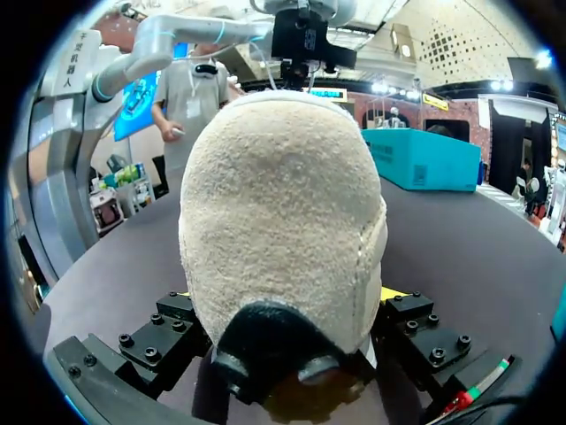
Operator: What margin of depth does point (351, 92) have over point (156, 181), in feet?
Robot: 7.3
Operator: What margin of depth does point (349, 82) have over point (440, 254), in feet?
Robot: 13.3
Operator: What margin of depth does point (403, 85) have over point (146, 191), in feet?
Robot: 6.7
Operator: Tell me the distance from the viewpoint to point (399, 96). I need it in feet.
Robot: 13.0
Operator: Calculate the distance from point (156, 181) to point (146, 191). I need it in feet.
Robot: 1.3
